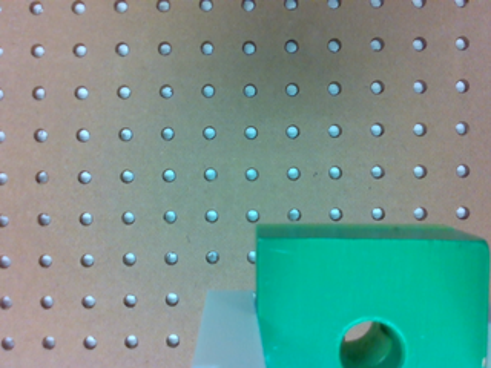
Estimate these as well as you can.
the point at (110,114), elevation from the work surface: 0.0 in.
